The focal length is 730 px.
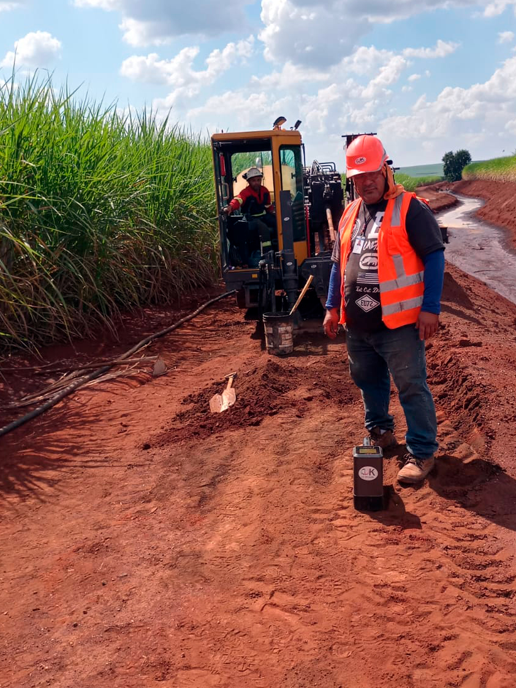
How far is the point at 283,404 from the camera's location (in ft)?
19.8

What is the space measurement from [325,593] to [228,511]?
106 cm

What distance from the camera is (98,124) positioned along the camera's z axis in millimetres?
9676

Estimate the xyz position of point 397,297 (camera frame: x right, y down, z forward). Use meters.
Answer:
(0.78, -0.26, 4.02)

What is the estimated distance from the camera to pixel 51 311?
25.1 feet

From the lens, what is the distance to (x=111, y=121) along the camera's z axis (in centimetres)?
1047

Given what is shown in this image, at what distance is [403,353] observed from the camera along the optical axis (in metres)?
4.15

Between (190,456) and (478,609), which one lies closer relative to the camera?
(478,609)

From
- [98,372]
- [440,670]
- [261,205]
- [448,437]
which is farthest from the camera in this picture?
[261,205]

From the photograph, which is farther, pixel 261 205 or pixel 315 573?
pixel 261 205

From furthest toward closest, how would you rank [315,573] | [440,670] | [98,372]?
[98,372] → [315,573] → [440,670]

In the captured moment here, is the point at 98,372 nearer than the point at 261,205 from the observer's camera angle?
Yes

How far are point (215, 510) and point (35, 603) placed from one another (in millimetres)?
1193

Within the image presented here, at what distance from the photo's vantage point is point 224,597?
3496 millimetres

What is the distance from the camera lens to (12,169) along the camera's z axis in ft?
24.4

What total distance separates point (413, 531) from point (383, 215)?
176 centimetres

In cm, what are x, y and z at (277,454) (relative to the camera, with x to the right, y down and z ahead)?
(14, 78, 507)

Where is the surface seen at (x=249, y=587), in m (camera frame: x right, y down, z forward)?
(-0.04, 1.21, 3.57)

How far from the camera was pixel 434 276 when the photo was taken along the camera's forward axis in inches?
158

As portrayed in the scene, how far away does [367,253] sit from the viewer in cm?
414

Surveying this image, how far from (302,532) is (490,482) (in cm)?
126

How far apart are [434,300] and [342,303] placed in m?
0.59

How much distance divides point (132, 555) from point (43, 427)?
2.41 metres
